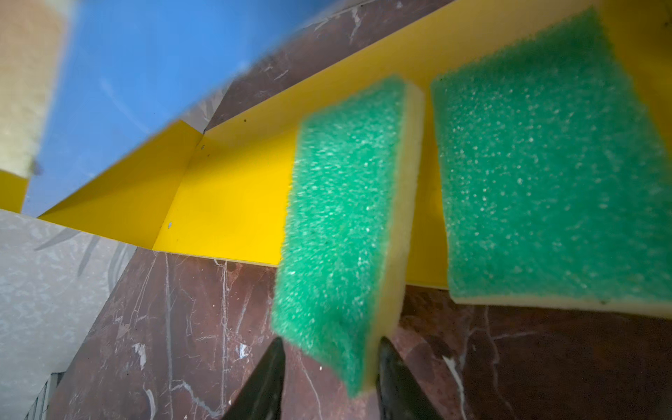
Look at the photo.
Checking: how far is the flat sponge at (545, 163) from my camera right now? A rough figure will do. Answer: 9 cm
For this image, determine the depth of the upright sponge at (345, 233). A rough figure will do. Answer: 12 cm
From the camera, how far is the point at (218, 248)? A rough figure will do. Answer: 25 cm
how far between the flat sponge at (545, 163) and the upright sponge at (345, 233)
A rough figure will do. Answer: 9 cm
